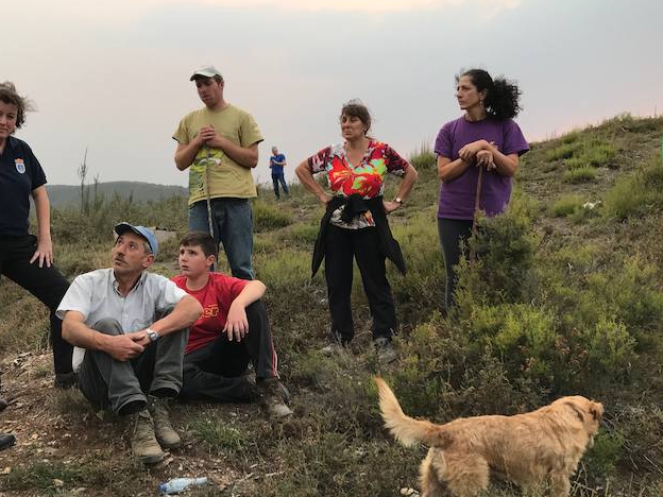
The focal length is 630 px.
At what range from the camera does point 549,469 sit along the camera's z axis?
2.70 m

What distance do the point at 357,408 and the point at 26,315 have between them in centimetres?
481

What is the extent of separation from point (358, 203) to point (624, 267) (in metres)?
2.37

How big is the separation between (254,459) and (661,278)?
13.8ft

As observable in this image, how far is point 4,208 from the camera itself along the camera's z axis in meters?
4.04

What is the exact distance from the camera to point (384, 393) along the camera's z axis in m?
2.63

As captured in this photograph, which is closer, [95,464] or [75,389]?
[95,464]

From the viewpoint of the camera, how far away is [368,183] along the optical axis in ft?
15.3

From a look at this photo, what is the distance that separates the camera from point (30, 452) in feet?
11.1

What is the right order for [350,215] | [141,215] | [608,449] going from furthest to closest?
[141,215] > [350,215] > [608,449]

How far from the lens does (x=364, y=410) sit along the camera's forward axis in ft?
12.0

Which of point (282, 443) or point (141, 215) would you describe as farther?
point (141, 215)

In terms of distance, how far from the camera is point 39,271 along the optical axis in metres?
4.18

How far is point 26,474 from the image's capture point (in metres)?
3.03

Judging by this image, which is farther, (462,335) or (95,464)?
(462,335)

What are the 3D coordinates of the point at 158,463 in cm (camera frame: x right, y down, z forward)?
(-90, 113, 319)

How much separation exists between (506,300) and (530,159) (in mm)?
9967

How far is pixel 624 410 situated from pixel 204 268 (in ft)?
8.51

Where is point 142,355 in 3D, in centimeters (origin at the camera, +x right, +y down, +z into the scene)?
(-110, 62, 356)

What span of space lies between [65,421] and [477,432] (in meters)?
2.56

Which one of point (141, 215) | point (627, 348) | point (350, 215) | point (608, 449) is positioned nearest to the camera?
point (608, 449)

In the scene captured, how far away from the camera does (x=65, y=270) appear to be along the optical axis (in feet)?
28.3

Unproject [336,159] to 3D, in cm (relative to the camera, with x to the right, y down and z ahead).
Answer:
(3, -67, 480)
